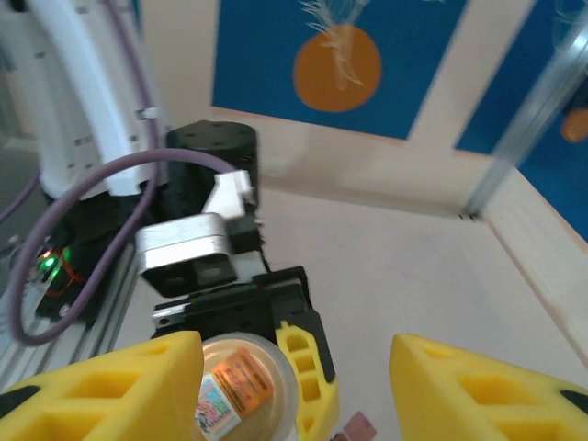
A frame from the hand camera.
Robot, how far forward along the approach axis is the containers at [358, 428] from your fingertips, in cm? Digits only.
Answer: 17
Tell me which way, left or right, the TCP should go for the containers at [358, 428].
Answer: right
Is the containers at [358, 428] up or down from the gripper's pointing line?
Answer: down
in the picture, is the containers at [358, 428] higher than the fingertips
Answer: no
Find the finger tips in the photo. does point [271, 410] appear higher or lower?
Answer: lower
